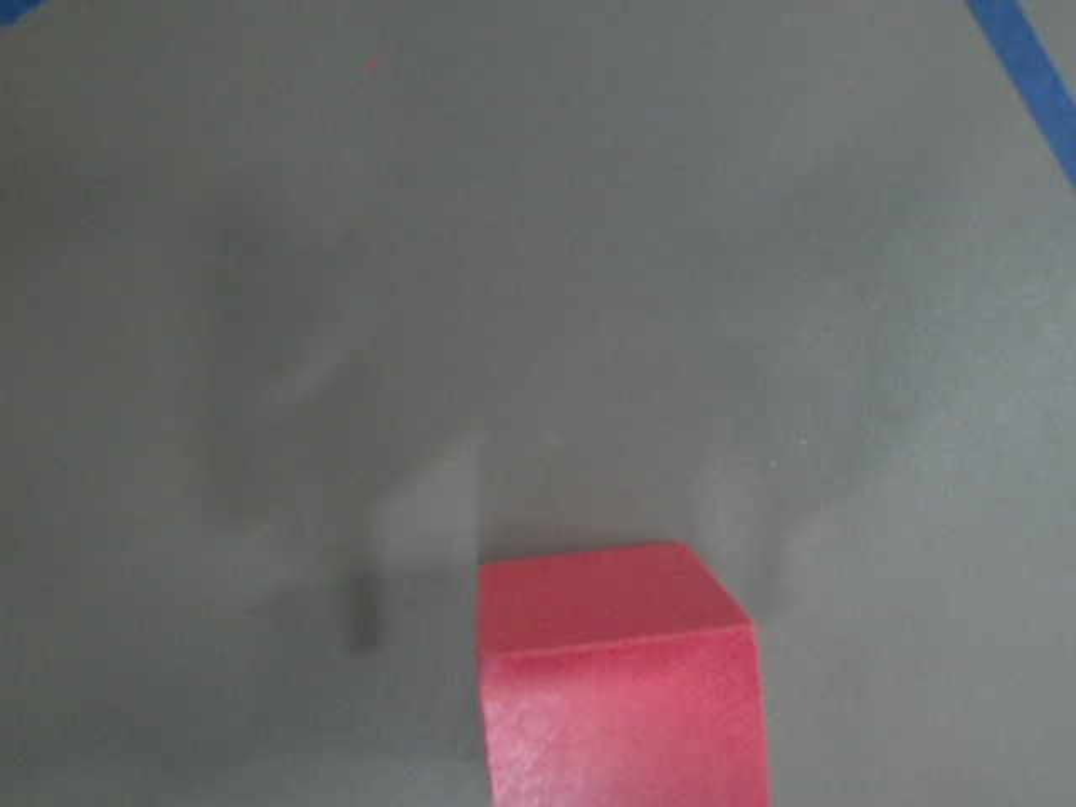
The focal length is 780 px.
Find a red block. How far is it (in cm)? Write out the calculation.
Location: (622, 688)
Edges: (481, 689), (758, 671)
Span in the image = √((758 - 481)² + (689 - 671)²) = 278 px
Real span ≈ 4.9 cm
Distance = focal length × real span / span in the image = 780 × 4.9 / 278 = 13.7 cm
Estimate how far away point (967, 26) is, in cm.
17.7
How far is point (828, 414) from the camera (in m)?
0.186
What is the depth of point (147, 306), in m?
0.172
